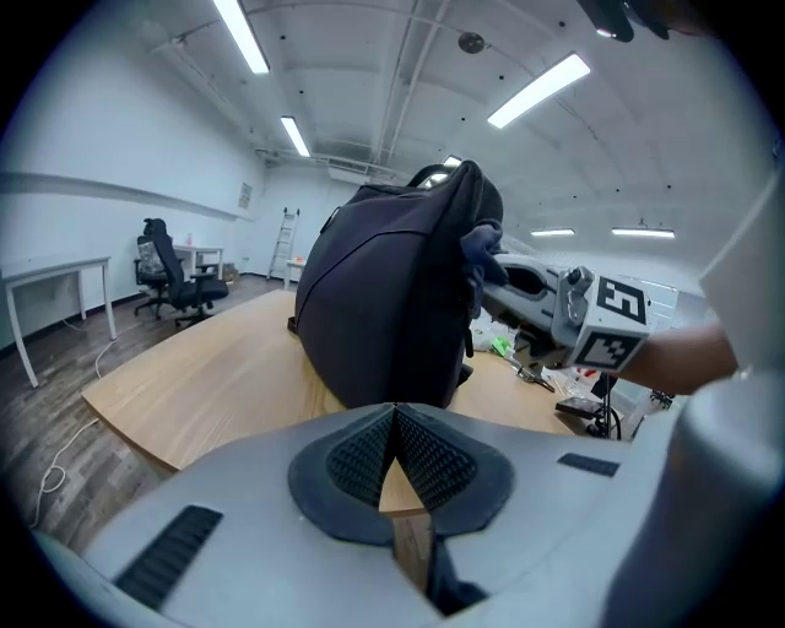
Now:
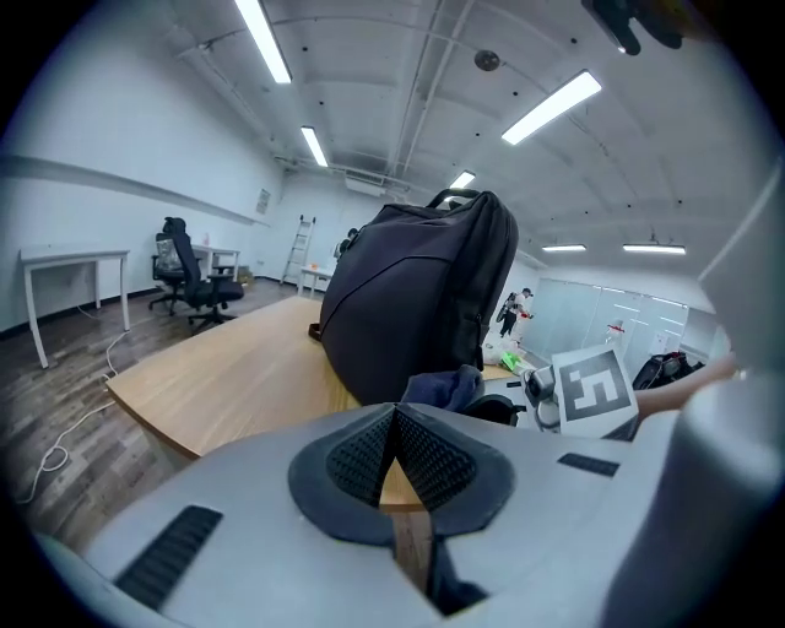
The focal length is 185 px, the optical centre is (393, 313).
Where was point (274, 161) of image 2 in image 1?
[254, 154]
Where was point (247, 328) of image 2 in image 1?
[222, 325]
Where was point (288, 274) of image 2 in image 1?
[274, 268]
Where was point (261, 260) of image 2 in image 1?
[246, 256]
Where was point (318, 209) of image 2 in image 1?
[302, 200]
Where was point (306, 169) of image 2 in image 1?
[287, 160]
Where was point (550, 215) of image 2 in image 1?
[537, 200]
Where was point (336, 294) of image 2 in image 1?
[308, 281]
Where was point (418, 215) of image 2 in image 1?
[396, 193]
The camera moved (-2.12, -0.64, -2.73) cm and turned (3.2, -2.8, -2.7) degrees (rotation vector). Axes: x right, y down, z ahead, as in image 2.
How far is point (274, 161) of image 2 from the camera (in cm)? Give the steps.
Match in image 1: (254, 154)
Lens distortion: too large to triangulate
Estimated depth ≈ 321.0 cm
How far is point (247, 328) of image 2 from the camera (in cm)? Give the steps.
Match in image 1: (222, 325)
Lens distortion: too large to triangulate
Estimated depth ≈ 40.7 cm
